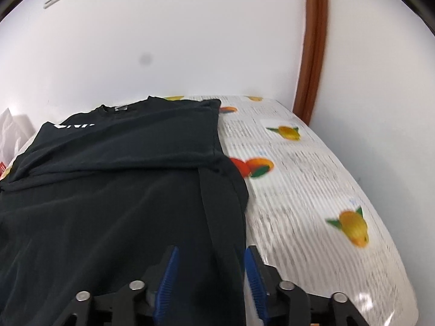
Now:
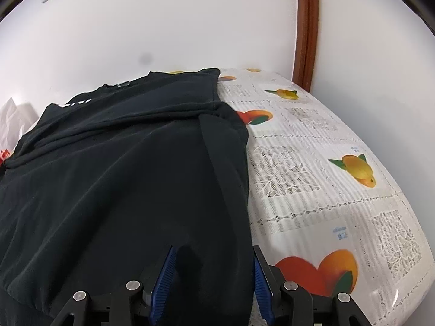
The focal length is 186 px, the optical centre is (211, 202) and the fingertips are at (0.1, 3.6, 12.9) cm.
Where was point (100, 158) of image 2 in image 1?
[98, 212]
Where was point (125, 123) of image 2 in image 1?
[122, 168]
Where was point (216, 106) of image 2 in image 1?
[217, 160]
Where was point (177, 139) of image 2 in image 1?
[176, 201]
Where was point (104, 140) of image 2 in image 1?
[101, 188]
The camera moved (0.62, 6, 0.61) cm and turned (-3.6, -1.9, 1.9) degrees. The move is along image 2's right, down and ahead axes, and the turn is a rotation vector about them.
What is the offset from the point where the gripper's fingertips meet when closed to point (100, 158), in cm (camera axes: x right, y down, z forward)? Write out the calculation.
Match in image 1: (98, 212)
Lens distortion: too large to triangulate
Estimated depth ≈ 19.4 cm
Right of the camera ≈ -13.6 cm
Down from the camera ≈ -5.4 cm
Offset = (right, down, depth) - fingertips = (-13.6, -5.4, 19.4) - (0.1, 3.6, 12.9) = (-13.7, -9.0, 6.5) cm
Would the fingertips close on that exact spot? no
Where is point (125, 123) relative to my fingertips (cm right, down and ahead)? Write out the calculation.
Match in image 1: (122, 168)
Lens distortion: too large to triangulate
Estimated depth ≈ 23.7 cm
Right of the camera ≈ -12.7 cm
Down from the camera ≈ -11.8 cm
Offset = (right, down, depth) - fingertips = (-12.7, -11.8, 23.7) - (0.1, 3.6, 12.9) = (-12.8, -15.4, 10.8) cm
Would the fingertips close on that exact spot? no
